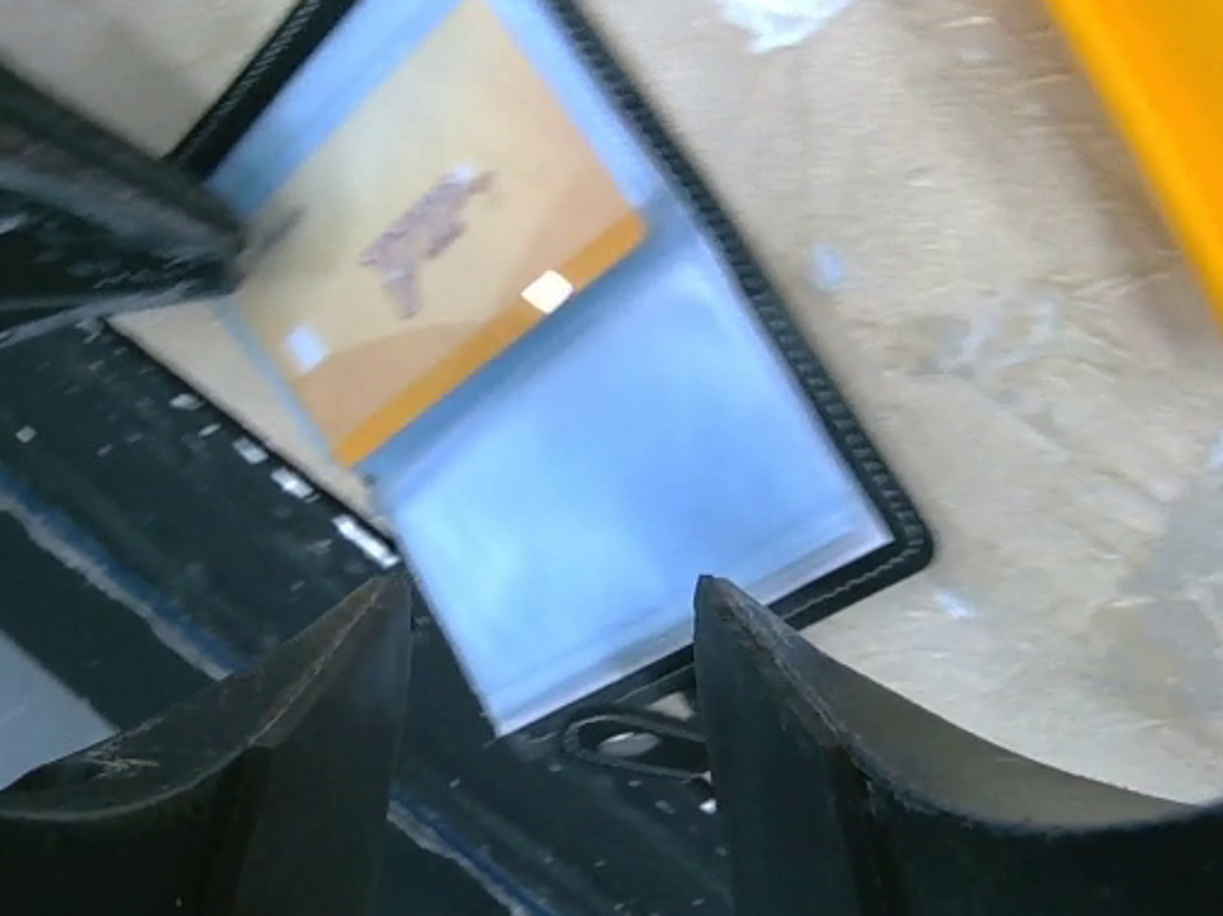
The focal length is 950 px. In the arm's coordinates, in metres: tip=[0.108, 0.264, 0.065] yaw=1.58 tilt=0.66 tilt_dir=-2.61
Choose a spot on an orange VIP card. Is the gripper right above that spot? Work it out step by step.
Orange VIP card: at (458, 206)
Going straight down, the gripper lands at: (626, 517)
Error right in the image ~ -0.034 m
Error up in the image ~ 0.058 m
Image right, in the arm's axes = (cos(yaw), sin(yaw)) = (cos(1.58), sin(1.58)) = (-0.009, 1.000)
Image up, in the arm's axes = (-sin(yaw), cos(yaw)) = (-1.000, -0.009)
Move = error right * image right + error up * image up = -0.034 * (-0.009, 1.000) + 0.058 * (-1.000, -0.009) = (-0.058, -0.035) m
New position = tip + move = (0.108, 0.264) + (-0.058, -0.035) = (0.050, 0.229) m
Distance to move = sqrt((-0.058)**2 + (-0.035)**2) = 0.068 m
Lined up (within 0.02 m)? 0.068 >= 0.02, so no
